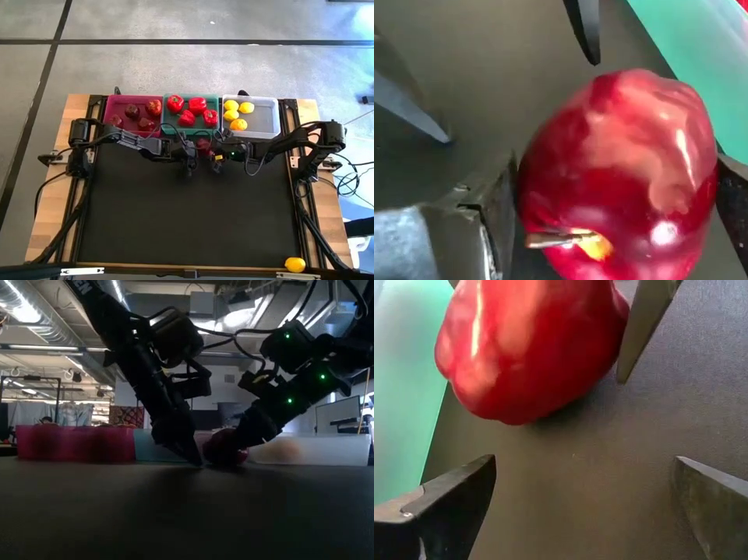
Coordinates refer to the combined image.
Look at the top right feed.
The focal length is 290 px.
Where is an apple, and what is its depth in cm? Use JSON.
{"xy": [620, 172], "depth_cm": 8.0}
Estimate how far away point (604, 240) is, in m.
0.08
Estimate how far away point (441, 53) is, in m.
0.17
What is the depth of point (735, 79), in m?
0.14
